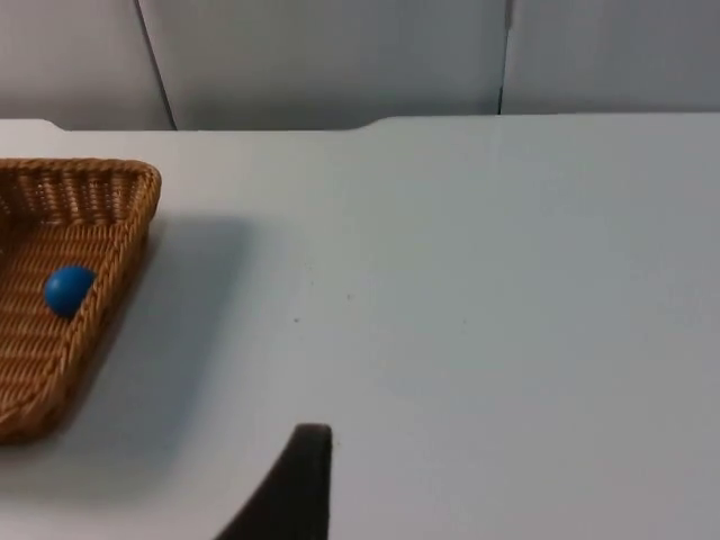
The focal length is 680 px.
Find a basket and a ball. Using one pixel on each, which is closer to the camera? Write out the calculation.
Basket: pixel (107, 297), depth ≈ 51.2 cm
Ball: pixel (68, 288), depth ≈ 56.4 cm
Compare the depths: 51.2 < 56.4
Closer: basket
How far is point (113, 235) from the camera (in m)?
0.656
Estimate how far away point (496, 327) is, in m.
0.552
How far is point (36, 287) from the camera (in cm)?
60.6
